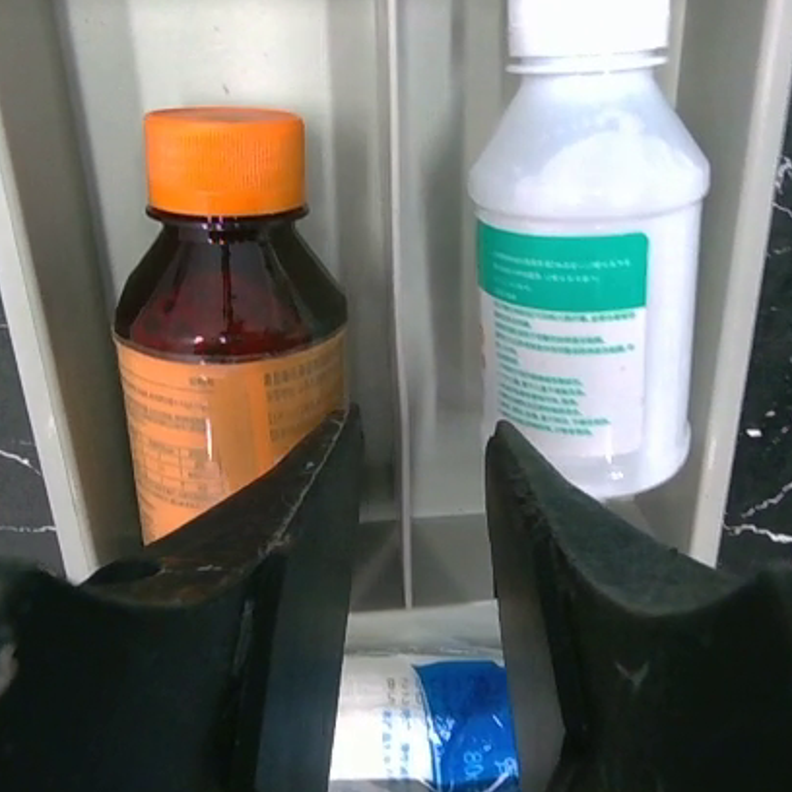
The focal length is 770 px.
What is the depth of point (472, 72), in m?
0.162
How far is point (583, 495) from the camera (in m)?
0.104
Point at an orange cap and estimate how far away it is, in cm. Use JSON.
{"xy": [218, 162], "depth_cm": 12.9}
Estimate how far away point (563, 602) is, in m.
0.069
